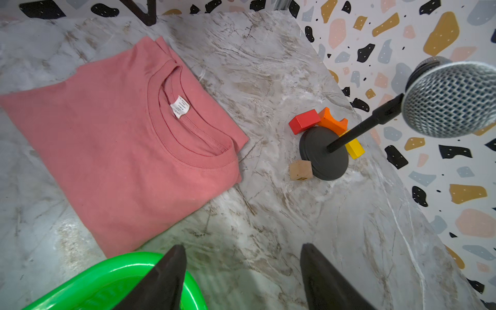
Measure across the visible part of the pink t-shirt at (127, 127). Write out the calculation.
True size ≈ 29.1 cm
Edge pixels: (84, 65), (189, 214)
Size in the image = √((189 - 84)² + (214 - 65)²) = 182 px
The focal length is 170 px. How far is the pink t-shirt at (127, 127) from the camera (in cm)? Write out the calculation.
Depth = focal length · true size / size in the image = 170 · 29.1 / 182 = 27.2 cm
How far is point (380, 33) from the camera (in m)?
0.386
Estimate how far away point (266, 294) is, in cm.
25.4
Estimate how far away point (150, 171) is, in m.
0.266
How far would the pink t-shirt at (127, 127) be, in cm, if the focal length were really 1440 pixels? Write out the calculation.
Depth = focal length · true size / size in the image = 1440 · 29.1 / 182 = 230.2 cm
